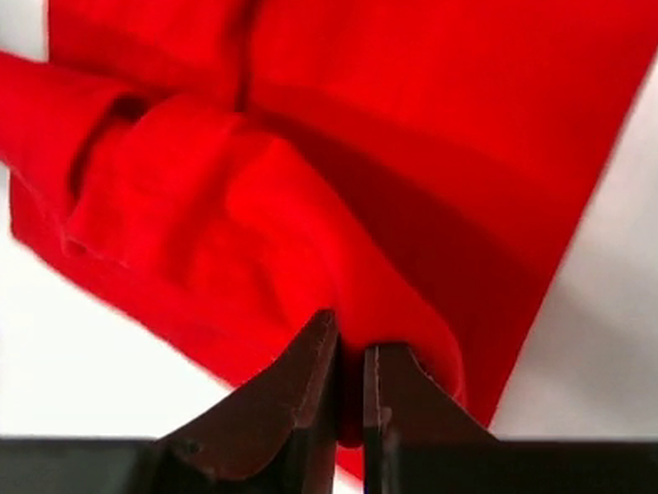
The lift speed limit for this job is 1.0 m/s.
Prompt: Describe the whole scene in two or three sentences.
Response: A piece of bright red fabric lies on a white surface, with part of it folded and bunched up. Dark gripper fingers reach in from the bottom edge and meet at a raised fold of the material.

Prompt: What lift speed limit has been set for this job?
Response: The lift speed limit is 1.0 m/s.

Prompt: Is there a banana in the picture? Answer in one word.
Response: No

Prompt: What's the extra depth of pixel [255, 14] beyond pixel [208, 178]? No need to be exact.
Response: Subtracting the depth of pixel [208, 178] from that of pixel [255, 14] gives 32 mm.

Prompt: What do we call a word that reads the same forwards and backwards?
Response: A word that reads the same in both directions is called a palindrome.

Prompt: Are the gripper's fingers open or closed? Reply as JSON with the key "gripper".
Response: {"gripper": "closed"}

